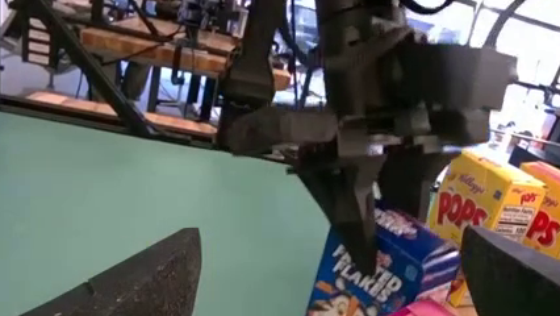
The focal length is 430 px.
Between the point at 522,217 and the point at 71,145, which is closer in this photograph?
the point at 522,217

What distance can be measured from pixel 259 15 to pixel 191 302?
20.61 inches

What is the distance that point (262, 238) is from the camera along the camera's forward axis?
1.765 feet

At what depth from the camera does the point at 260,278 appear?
18.09 inches

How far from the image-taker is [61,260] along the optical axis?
420 mm

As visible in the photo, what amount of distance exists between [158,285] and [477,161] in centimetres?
33.8

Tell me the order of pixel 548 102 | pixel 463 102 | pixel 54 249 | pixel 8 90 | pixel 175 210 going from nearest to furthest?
pixel 463 102
pixel 54 249
pixel 175 210
pixel 8 90
pixel 548 102

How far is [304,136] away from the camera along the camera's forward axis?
23.4 centimetres

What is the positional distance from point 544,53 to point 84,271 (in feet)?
13.996

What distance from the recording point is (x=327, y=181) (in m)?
0.254

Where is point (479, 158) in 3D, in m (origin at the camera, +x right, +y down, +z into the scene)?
(0.173, 0.001, 0.360)

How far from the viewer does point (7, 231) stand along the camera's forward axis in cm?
44.9

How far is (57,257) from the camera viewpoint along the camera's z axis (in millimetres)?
423

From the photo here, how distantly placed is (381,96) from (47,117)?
71.3 cm

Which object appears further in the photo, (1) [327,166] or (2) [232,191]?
(2) [232,191]

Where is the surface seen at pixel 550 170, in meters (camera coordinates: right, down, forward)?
(0.252, 0.012, 0.382)

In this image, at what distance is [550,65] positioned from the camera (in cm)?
368.0
